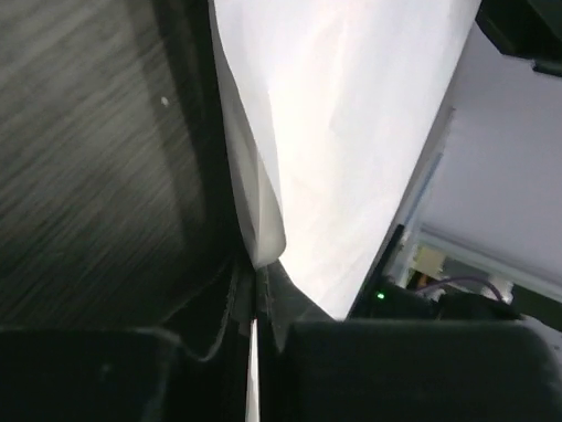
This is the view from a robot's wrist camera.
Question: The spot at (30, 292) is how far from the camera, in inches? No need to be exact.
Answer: approx. 3 inches

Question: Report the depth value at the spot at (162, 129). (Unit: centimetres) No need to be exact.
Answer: approx. 9 centimetres

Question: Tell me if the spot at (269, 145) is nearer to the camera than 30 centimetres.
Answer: yes

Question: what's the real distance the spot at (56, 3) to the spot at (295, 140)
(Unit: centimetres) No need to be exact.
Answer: approx. 9 centimetres

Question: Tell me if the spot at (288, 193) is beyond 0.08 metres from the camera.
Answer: yes

